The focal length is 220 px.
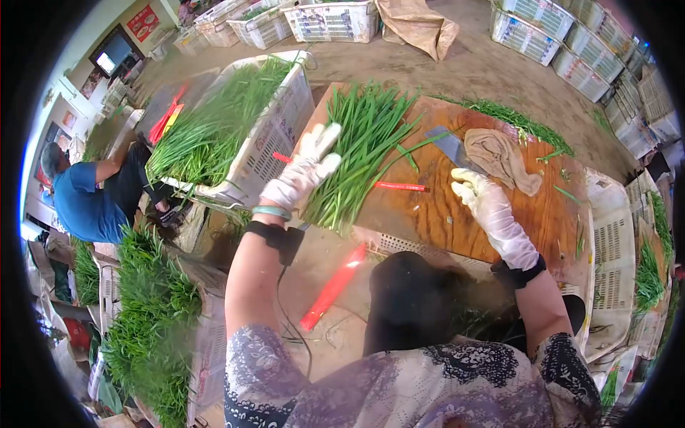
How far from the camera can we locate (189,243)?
859 millimetres

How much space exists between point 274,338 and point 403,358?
0.540ft

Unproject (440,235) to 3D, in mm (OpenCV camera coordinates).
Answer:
(167, 43, 415)

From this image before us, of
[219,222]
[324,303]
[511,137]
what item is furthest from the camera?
[219,222]

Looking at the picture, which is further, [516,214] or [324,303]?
[324,303]

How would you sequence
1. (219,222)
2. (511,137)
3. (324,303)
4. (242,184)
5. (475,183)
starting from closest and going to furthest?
(475,183) → (511,137) → (242,184) → (324,303) → (219,222)

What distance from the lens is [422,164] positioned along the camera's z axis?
461mm

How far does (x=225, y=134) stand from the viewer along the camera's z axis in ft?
2.16

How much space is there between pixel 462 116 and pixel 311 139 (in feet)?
1.31

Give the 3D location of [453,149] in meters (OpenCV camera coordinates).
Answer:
(0.227, -0.152, 0.465)

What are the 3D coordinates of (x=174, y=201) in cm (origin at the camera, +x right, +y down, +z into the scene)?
(-88.9, -6.4, 79.9)

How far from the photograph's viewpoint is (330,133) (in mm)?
397

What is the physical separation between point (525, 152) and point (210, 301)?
3.042 feet

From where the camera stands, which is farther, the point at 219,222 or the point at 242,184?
the point at 219,222

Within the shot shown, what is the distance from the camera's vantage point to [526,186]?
410 millimetres

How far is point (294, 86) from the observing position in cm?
72.0

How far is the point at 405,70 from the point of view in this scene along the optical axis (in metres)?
1.05

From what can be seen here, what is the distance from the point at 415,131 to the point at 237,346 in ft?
1.77

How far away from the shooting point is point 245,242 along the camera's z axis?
0.989 feet

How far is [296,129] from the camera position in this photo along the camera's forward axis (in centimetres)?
85.4

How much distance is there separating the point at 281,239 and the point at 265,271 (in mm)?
100

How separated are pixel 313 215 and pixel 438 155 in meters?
0.31

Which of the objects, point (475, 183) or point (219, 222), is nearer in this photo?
point (475, 183)
